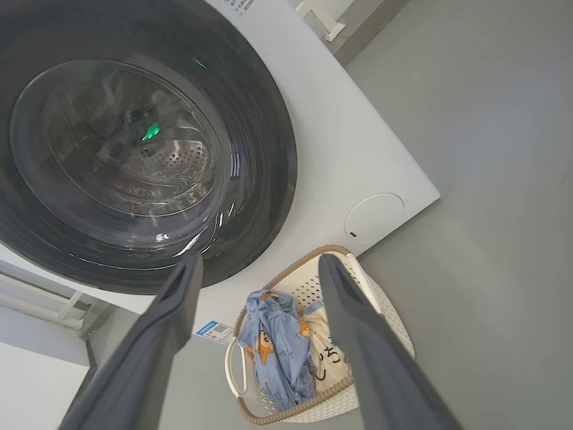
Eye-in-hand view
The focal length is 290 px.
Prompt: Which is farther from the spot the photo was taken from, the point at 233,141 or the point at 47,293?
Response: The point at 47,293.

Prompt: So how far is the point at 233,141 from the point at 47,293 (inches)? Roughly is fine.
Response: 74 inches.

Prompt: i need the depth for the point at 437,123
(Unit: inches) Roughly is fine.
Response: 26 inches.

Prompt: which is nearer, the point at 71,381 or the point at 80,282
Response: The point at 80,282.

